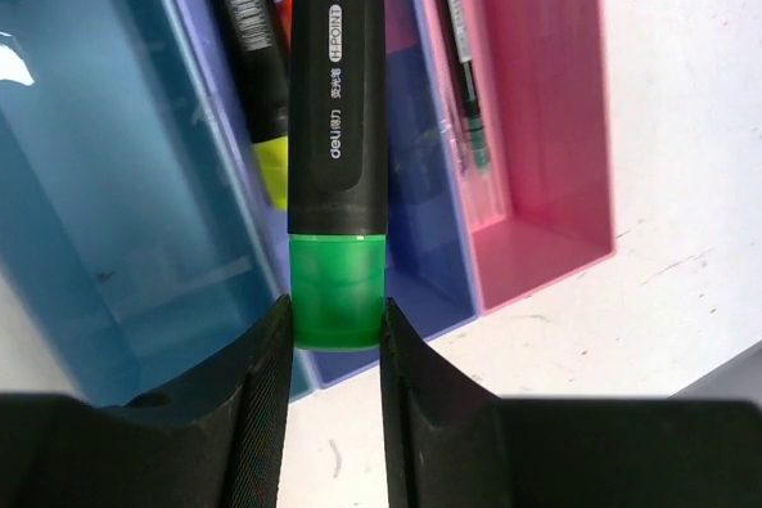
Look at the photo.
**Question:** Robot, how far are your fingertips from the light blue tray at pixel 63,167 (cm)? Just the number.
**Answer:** 13

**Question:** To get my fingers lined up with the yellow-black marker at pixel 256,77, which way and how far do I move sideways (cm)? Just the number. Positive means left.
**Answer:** 4

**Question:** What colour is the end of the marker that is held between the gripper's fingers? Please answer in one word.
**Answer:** Green

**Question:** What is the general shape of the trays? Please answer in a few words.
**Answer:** Long and rectangular

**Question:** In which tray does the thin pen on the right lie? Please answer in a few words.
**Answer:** In the pink tray

